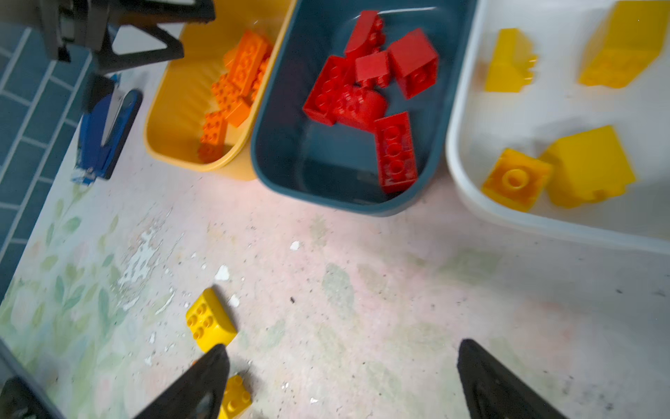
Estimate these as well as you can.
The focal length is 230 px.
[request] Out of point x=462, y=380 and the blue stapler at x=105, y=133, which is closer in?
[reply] point x=462, y=380
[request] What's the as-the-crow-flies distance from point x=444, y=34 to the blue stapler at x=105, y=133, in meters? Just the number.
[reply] 0.518
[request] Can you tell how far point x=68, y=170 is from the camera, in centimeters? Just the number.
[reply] 45.3
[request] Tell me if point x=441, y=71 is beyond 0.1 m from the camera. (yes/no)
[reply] yes
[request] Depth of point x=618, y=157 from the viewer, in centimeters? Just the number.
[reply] 15.2
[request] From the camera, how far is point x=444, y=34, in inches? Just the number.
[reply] 9.6
